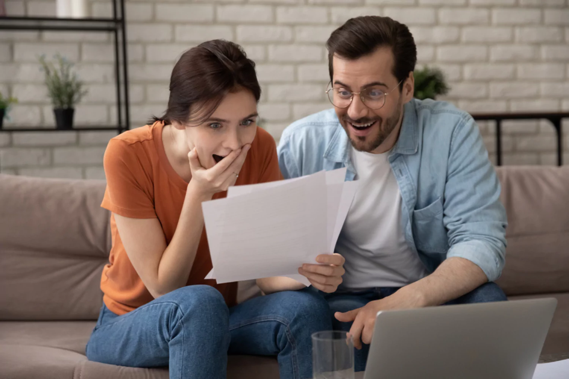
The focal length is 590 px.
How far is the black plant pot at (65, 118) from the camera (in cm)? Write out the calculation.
Edges: (63, 108), (63, 129)
True size ≈ 9.4 cm
Size in pixels = 129 − 108 = 21 px
Depth = focal length × true size / size in pixels = 590 × 9.4 / 21 = 264.1 cm
